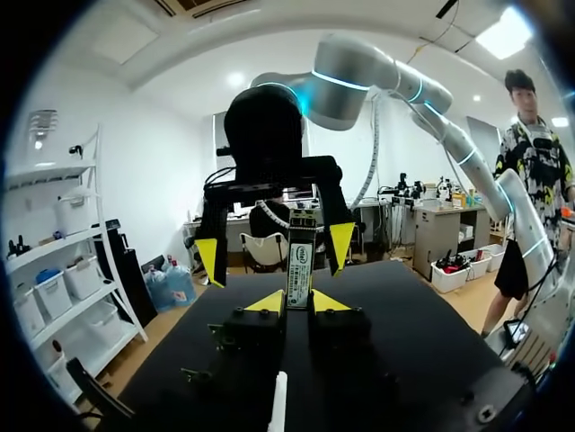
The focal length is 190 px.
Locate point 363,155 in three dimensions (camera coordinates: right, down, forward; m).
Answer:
(1.049, -1.016, 2.719)

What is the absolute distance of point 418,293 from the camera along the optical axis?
399mm

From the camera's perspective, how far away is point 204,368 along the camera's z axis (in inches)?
9.45

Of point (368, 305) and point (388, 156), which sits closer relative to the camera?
point (368, 305)

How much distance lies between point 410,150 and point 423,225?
1.585m

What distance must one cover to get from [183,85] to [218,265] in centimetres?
267.6

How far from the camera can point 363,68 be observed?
200 mm

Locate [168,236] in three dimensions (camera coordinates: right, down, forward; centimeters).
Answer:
(-171.5, 21.6, 210.9)

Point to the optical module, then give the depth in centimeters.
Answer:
[301, 256], 10.2 centimeters

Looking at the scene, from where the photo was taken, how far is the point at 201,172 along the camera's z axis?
2.999m

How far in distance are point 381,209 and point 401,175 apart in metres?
0.650

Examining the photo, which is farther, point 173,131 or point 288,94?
point 173,131

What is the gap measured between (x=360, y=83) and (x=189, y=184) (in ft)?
9.995

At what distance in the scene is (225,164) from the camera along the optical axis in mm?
2968

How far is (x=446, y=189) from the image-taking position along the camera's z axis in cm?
219.9

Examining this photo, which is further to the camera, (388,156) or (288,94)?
(388,156)

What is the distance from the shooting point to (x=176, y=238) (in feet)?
7.471

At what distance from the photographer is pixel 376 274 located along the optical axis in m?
0.556
